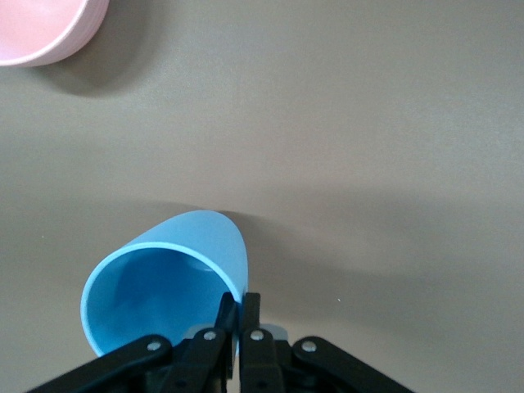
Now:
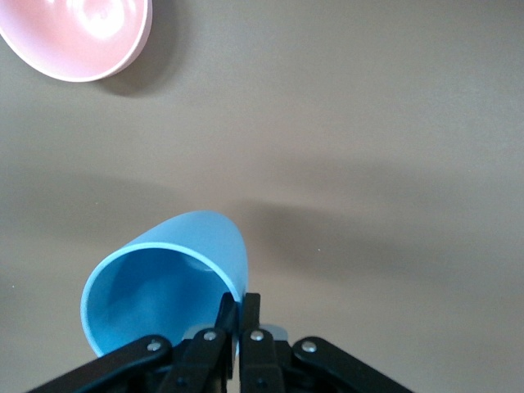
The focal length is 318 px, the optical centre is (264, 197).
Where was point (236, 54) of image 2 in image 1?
[228, 39]
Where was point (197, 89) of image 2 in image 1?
[176, 86]
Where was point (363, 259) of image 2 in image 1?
[399, 316]
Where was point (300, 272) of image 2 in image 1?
[313, 333]
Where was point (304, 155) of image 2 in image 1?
[318, 174]
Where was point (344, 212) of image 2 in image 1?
[372, 252]
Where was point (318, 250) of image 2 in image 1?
[338, 303]
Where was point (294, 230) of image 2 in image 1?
[305, 276]
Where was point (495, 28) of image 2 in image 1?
out of view
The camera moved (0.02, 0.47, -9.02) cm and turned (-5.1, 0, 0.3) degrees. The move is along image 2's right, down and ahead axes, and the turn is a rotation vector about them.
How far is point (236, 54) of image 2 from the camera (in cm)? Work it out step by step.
Same point in image 1: (228, 39)
Lens distortion: small
Without the rotation = (228, 39) rotated by (5.1, 0, -0.3) degrees = (225, 2)
Shift in y = 2 - 54 = -52 px
Pixels from centre = 2 - 197 = -195 px
Depth = (focal length × move down - pixels from centre × move ahead) / shift = (318 × 0.47 - (-195) × (-9.02)) / (-52) = (149.46 - 1758.9) / (-52) = -1609.44 / (-52) = 31.0 cm
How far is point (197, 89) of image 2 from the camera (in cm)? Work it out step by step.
Same point in image 1: (176, 86)
Lens distortion: small
Without the rotation = (176, 86) rotated by (5.1, 0, -0.3) degrees = (172, 54)
Shift in y = 54 - 89 = -35 px
Pixels from centre = 54 - 197 = -143 px
Depth = (focal length × move down - pixels from centre × move ahead) / shift = (318 × 0.47 - (-143) × (-9.02)) / (-35) = (149.46 - 1289.86) / (-35) = -1140.4 / (-35) = 32.6 cm
